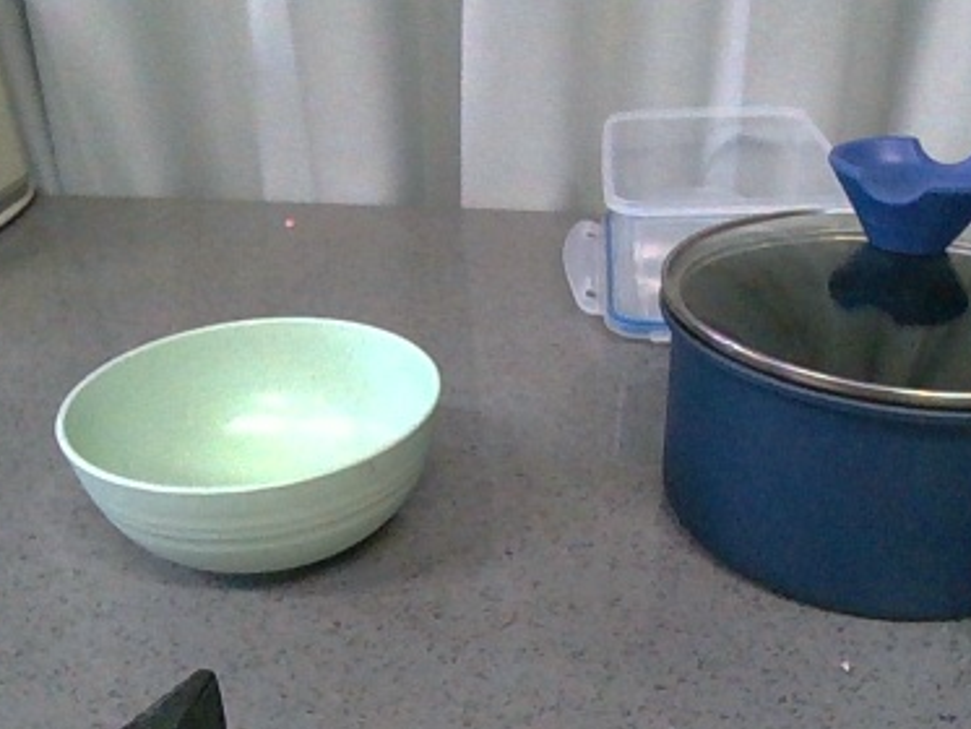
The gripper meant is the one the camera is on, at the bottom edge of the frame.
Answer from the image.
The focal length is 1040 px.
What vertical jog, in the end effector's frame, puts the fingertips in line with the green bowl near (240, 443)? 13.0 centimeters down
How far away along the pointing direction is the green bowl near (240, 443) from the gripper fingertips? Approx. 28.8 centimeters
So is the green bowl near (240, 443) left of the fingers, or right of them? Left
